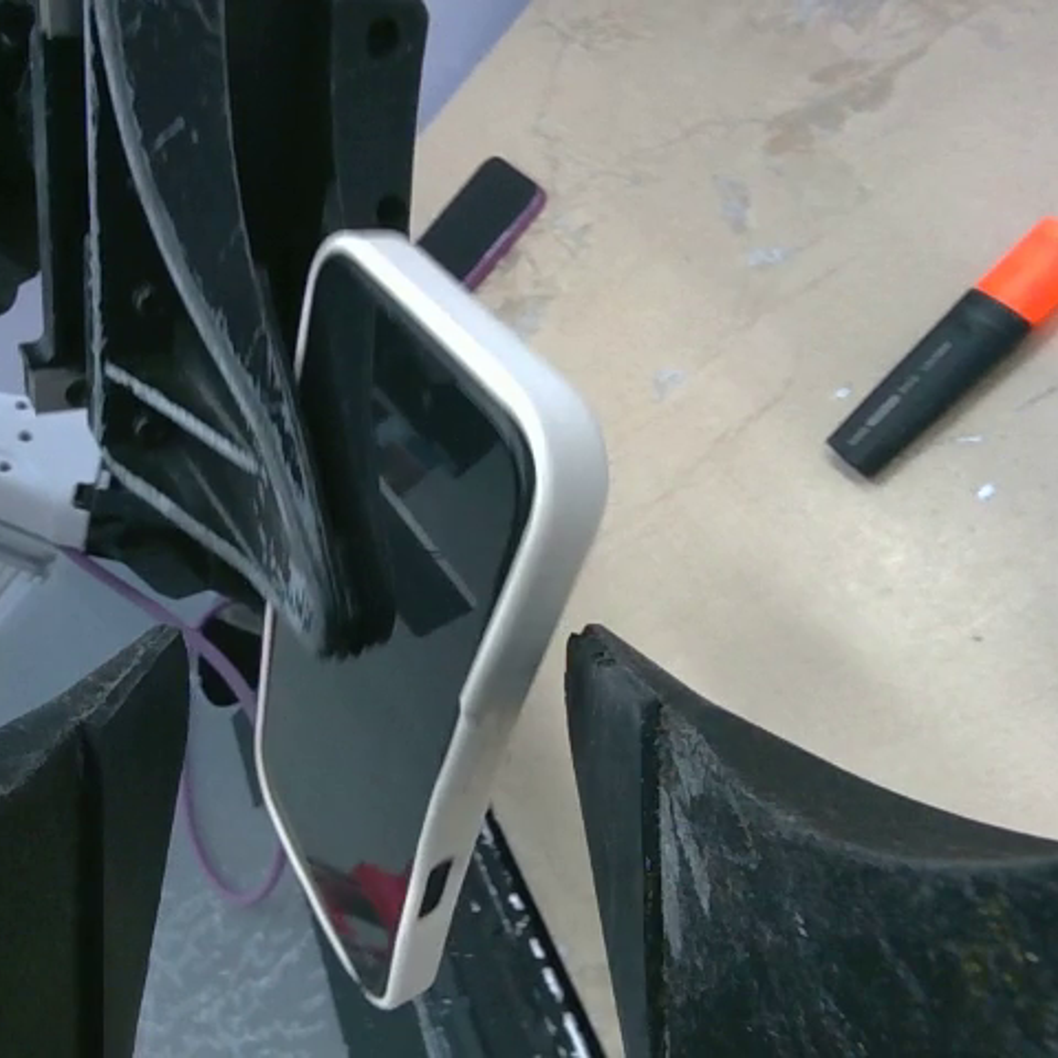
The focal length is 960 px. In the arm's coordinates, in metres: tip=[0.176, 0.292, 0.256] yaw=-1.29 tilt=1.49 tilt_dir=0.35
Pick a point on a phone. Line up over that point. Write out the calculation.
Phone: at (404, 638)
Going straight down, the gripper lands at: (406, 655)
Error right in the image: about -0.001 m
Error up in the image: about 0.003 m
Image right, in the arm's axes = (cos(yaw), sin(yaw)) = (cos(-1.29), sin(-1.29)) = (0.277, -0.961)
Image up, in the arm's axes = (-sin(yaw), cos(yaw)) = (0.961, 0.277)
Move = error right * image right + error up * image up = -0.001 * (0.277, -0.961) + 0.003 * (0.961, 0.277) = (0.003, 0.002) m
Target = tip + move = (0.176, 0.292) + (0.003, 0.002) = (0.179, 0.294) m
Distance to move = sqrt(0.003^2 + 0.002^2) = 0.004 m
Lined up before the move (within 0.02 m)? 0.004 < 0.02, so yes
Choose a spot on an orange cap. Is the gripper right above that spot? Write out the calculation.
Orange cap: at (1043, 270)
Going straight down, the gripper lands at: (406, 655)
Error right in the image: about 0.101 m
Error up in the image: about 0.187 m
Image right, in the arm's axes = (cos(yaw), sin(yaw)) = (cos(-1.29), sin(-1.29)) = (0.277, -0.961)
Image up, in the arm's axes = (-sin(yaw), cos(yaw)) = (0.961, 0.277)
Move = error right * image right + error up * image up = 0.101 * (0.277, -0.961) + 0.187 * (0.961, 0.277) = (0.208, -0.045) m
Target = tip + move = (0.176, 0.292) + (0.208, -0.045) = (0.384, 0.247) m
Distance to move = sqrt(0.208^2 + (-0.045)^2) = 0.213 m
Lined up (within 0.02 m)? 0.213 >= 0.02, so no
